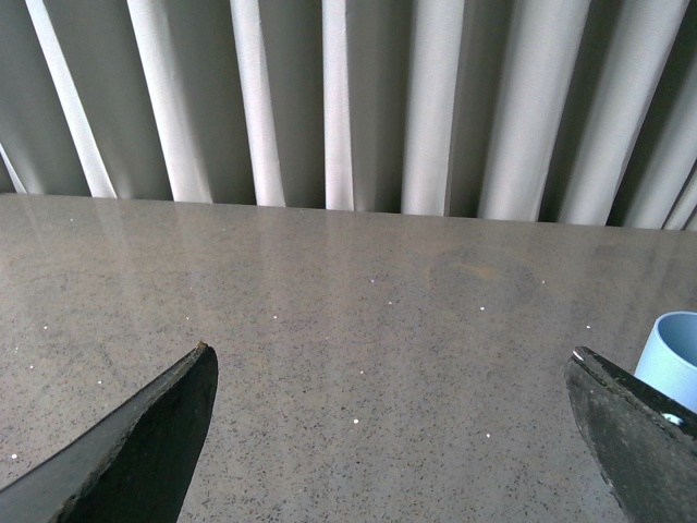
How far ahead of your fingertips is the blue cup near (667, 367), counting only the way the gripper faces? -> 15.5 cm.
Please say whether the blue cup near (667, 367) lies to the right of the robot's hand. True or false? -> True.
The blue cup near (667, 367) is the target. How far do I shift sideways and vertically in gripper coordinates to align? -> 22.2 cm to the right; 14.9 cm down.
